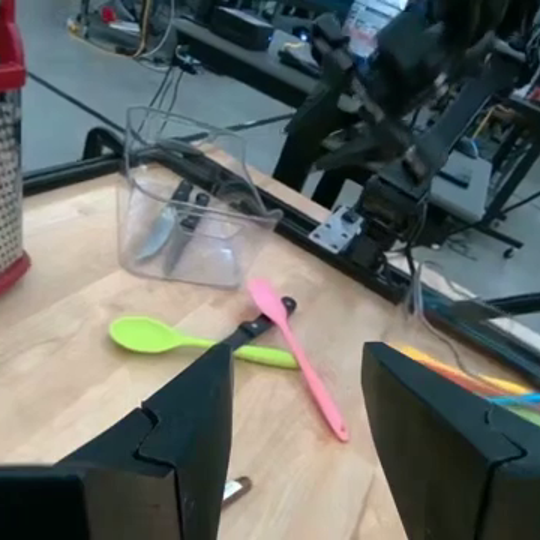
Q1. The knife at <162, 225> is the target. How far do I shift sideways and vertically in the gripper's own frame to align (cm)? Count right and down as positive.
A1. (-9.9, 6.7)

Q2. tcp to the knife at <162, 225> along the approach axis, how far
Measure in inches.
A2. 15.2

